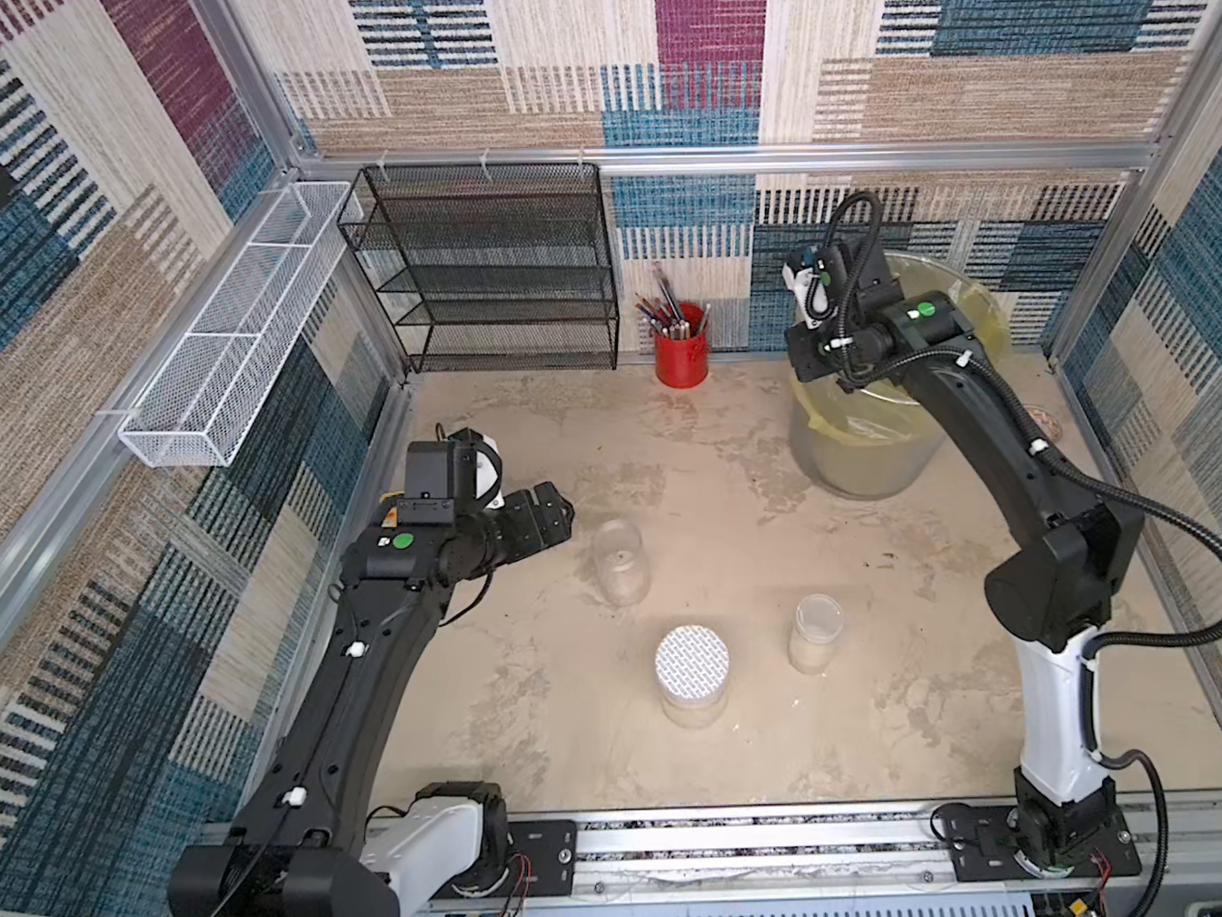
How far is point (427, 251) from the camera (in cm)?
109.8
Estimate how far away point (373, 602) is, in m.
0.51
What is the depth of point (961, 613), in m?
0.94
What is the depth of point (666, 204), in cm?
104.1
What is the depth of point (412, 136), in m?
0.94
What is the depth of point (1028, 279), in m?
1.16
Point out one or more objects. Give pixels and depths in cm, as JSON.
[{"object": "small jar with rice", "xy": [813, 647], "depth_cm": 84.9}, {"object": "red pen holder cup", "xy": [680, 362], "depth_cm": 116.0}, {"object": "black wire mesh shelf", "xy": [485, 267], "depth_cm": 112.4}, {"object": "empty clear plastic jar", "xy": [624, 577], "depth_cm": 91.6}, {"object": "pens in red cup", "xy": [662, 317], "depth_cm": 114.2}, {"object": "white wire mesh basket", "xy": [308, 228], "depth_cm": 93.7}]
